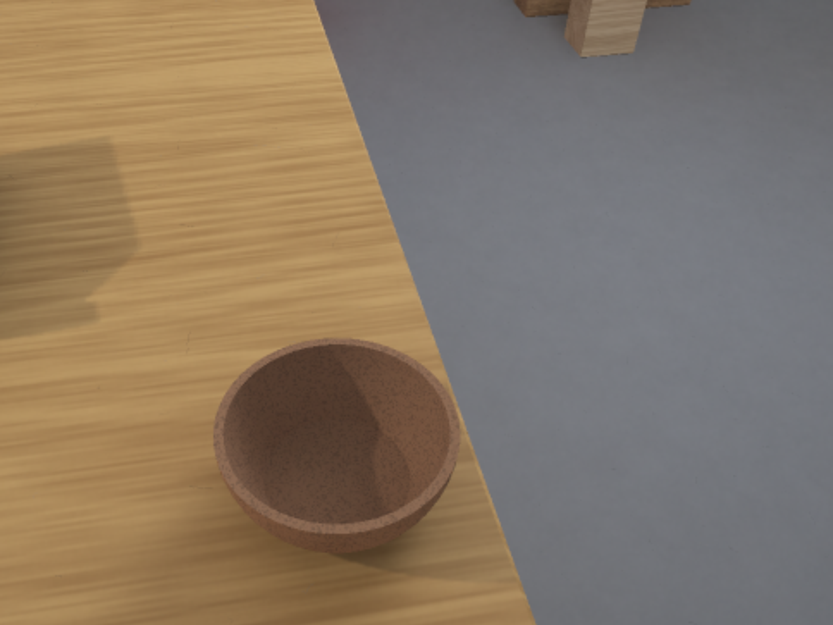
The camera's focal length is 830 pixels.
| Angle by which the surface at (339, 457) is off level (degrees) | 0 deg |
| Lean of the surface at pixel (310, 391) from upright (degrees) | 27 deg |
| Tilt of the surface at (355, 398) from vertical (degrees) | 31 deg |
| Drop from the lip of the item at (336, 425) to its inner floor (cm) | 3.1 centimeters |
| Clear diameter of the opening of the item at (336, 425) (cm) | 8.0 centimeters |
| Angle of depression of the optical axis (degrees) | 43 deg |
